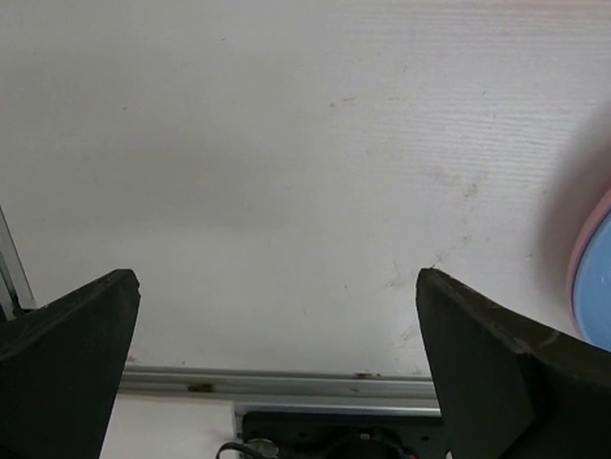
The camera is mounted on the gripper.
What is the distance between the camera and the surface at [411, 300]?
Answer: 34.3 centimeters
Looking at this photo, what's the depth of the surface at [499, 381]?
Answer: 9.0 centimeters
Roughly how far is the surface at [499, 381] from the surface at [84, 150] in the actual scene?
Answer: 26.1 centimeters
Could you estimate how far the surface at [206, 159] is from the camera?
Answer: 28.6 centimeters
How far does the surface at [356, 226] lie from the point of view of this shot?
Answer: 31.0 centimeters
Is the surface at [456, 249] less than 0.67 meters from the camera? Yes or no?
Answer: Yes
